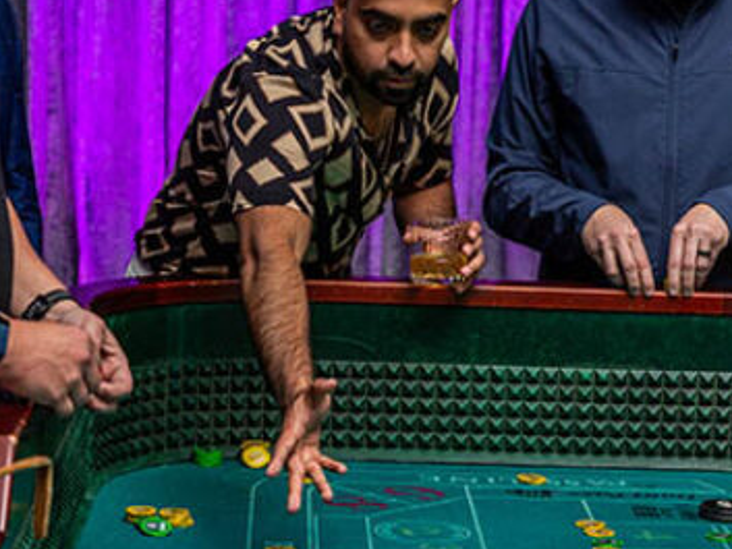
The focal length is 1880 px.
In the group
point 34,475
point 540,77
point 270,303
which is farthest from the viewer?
point 540,77

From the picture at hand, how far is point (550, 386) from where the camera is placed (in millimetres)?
3249

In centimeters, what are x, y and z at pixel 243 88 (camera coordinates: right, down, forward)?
(-21, -31, 317)

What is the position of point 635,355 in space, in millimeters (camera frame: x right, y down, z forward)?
(469, 141, 3282)

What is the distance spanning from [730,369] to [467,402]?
46cm

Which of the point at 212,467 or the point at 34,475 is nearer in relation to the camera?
the point at 34,475

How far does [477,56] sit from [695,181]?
215 centimetres

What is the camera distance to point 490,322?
10.8 feet

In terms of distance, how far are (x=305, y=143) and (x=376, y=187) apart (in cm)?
36

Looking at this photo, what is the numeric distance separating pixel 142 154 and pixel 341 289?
2525mm

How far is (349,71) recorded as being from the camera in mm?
3257

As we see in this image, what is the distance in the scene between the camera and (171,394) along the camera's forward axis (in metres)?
3.14

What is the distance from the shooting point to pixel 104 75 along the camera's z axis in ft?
18.7

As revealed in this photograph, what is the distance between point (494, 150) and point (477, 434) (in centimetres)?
76

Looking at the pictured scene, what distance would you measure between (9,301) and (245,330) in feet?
2.46

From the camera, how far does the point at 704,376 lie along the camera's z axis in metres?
3.26

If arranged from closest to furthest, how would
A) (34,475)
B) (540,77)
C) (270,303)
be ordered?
1. (34,475)
2. (270,303)
3. (540,77)

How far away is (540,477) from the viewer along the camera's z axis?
3.08 meters

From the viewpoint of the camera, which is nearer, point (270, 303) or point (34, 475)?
point (34, 475)

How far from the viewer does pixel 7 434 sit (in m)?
2.15

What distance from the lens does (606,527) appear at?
9.13ft

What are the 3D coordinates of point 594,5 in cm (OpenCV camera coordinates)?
(45, -53, 378)
